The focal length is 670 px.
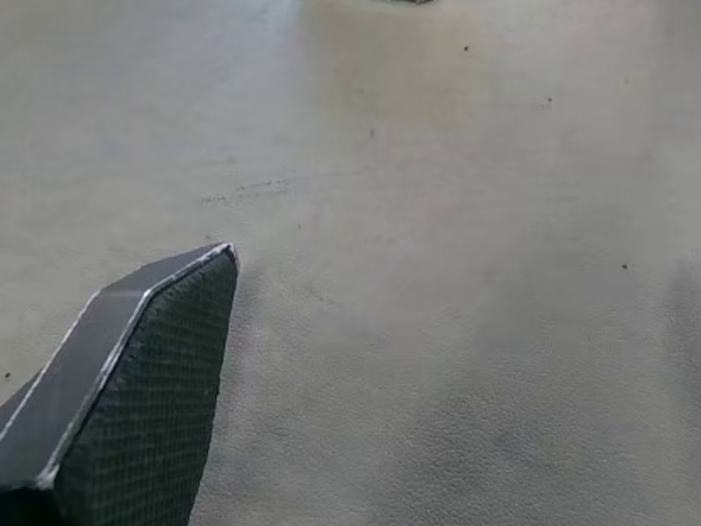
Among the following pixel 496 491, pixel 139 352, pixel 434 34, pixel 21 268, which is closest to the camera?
pixel 139 352

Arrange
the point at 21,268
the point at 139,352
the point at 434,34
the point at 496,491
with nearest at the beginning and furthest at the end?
the point at 139,352 → the point at 496,491 → the point at 21,268 → the point at 434,34

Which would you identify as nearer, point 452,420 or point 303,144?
point 452,420

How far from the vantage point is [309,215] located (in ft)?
0.411

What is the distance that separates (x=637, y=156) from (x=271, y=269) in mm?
78

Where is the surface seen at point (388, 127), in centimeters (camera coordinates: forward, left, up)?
(14.0, -0.8, 2.9)

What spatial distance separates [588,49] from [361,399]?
4.25 inches

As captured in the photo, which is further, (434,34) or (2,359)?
(434,34)

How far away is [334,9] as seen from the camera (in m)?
0.169

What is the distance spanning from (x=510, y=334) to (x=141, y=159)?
80mm

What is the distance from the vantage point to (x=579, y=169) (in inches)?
5.14

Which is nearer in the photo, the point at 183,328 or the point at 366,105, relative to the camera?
the point at 183,328

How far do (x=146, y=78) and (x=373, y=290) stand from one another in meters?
0.078

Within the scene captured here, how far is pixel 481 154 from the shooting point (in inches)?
5.29

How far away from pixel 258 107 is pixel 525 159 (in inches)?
2.30

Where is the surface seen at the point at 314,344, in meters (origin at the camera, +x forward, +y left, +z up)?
(0.109, 0.006, -0.013)

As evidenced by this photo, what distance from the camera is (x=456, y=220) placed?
0.404ft

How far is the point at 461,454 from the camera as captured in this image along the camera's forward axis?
0.097m

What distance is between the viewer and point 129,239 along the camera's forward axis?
12.3cm

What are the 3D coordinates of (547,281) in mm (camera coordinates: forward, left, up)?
(114, -34, -3)

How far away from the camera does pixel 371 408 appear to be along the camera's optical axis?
10.2 cm

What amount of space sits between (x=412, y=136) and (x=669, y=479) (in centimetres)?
8.0

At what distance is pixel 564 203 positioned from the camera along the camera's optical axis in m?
0.125
